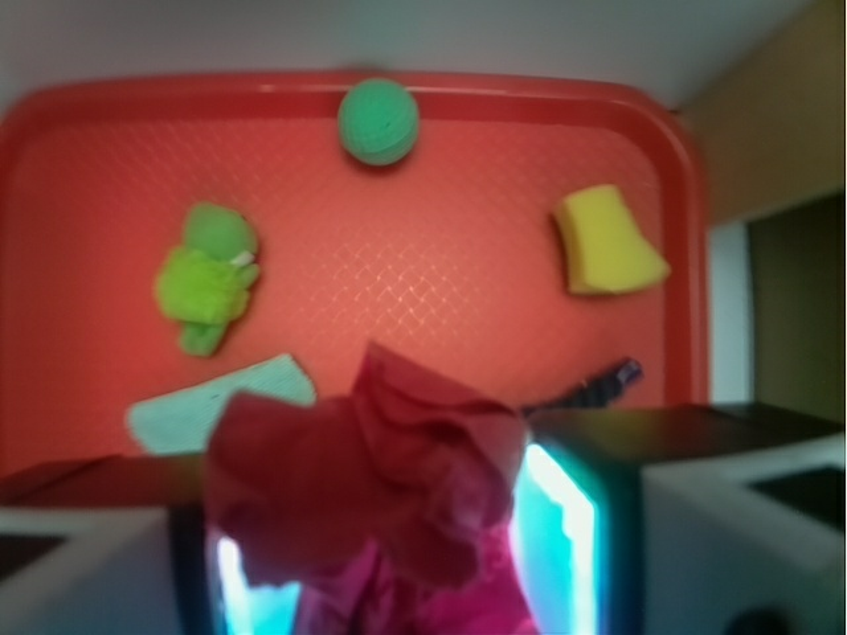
will need to grip the green ball, how wide is it
(in mm) Answer in JSON. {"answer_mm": 38}
